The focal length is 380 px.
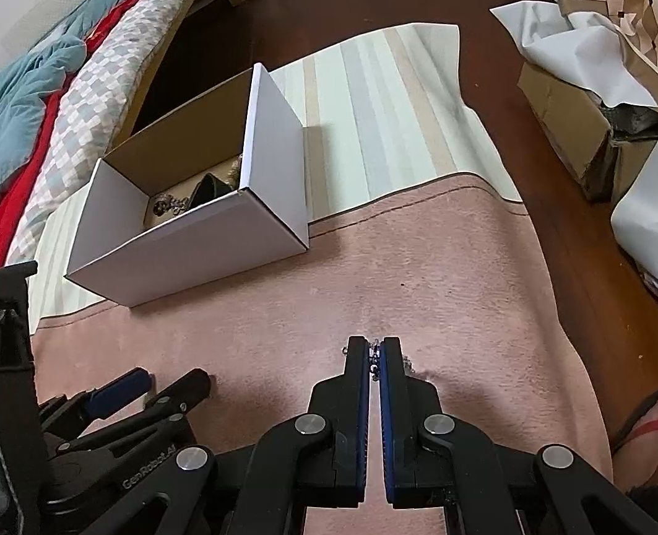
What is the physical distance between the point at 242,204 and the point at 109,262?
0.372 ft

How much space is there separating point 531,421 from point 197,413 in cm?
19.6

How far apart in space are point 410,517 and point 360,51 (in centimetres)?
36.1

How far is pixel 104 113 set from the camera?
0.612 meters

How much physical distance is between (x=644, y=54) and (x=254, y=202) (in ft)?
2.254

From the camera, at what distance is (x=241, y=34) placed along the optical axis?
1511 mm

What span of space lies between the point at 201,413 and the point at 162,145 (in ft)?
0.707

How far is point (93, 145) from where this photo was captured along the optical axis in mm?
577

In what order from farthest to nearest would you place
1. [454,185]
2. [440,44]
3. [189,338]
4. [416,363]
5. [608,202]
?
[608,202] → [440,44] → [189,338] → [454,185] → [416,363]

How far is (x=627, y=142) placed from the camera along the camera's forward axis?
0.403 metres

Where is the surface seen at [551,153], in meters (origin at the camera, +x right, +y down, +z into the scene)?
(0.450, -0.232, 0.659)

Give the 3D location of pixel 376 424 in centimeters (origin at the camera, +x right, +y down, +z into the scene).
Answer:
(2.1, 7.5, 17.1)

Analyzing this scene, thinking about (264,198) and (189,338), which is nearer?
(264,198)

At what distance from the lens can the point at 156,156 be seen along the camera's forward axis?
0.994 feet

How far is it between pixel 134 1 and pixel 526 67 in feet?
4.305

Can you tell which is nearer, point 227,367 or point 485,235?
point 485,235

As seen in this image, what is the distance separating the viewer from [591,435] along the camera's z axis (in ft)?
0.466

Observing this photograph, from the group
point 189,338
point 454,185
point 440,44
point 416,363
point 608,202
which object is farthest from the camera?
point 608,202

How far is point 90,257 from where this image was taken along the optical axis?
265 mm

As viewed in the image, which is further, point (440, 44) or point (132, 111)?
point (132, 111)

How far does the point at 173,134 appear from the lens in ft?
0.935

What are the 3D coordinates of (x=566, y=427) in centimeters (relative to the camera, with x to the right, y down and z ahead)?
(10.9, 7.8, 14.3)

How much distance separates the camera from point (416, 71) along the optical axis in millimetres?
275
